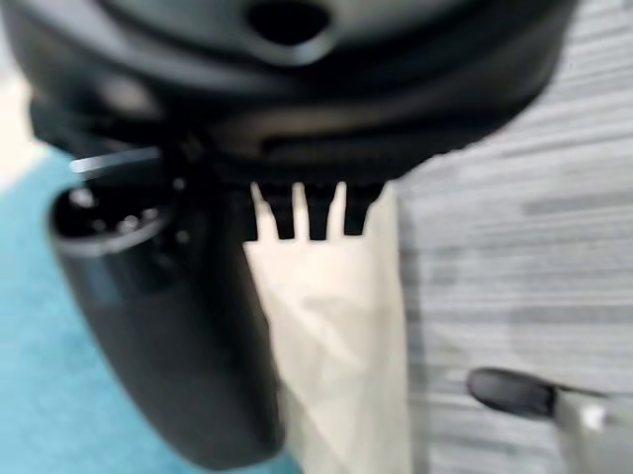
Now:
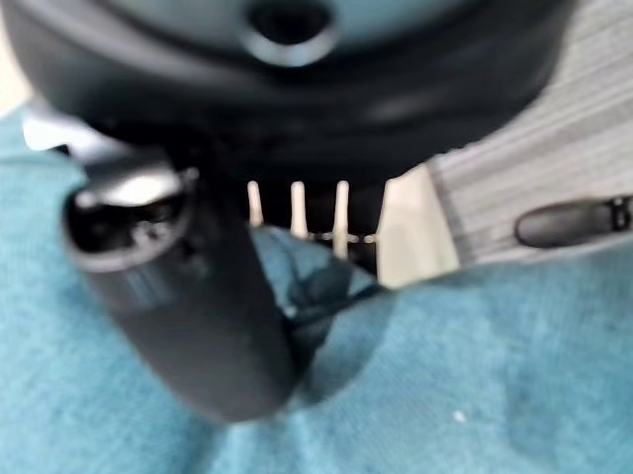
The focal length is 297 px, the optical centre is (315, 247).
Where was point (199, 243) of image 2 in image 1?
on the gripper
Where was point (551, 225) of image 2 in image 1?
[498, 388]
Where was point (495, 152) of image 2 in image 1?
[470, 303]
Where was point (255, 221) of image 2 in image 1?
hidden
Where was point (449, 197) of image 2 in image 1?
[422, 325]
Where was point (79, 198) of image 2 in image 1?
on the gripper
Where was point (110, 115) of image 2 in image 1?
on the gripper
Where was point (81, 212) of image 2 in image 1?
on the gripper
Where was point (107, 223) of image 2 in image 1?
on the gripper
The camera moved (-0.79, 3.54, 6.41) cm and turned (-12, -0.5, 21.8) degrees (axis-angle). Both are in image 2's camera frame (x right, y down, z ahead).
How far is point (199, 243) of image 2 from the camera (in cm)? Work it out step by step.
Match in image 1: it moves with the camera, so can't triangulate
Estimated depth ≈ 6.4 cm
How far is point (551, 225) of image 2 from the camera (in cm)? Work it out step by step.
Match in image 1: (498, 388)
Lens distortion: small
With the camera's turn undone = (498, 388) rotated by (12, 0.5, -21.8) degrees = (519, 247)
Disparity in x = 519 − 551 = -32 px
Pixels from centre = 519 − 315 = 204 px
Depth = (focal length × move right − pixels from centre × move ahead) / disparity = (297 × (-0.79) − 204 × 6.41) / (-32) = (-234.63 − 1307.64) / (-32) = -1542.27 / (-32) = 48.2 cm
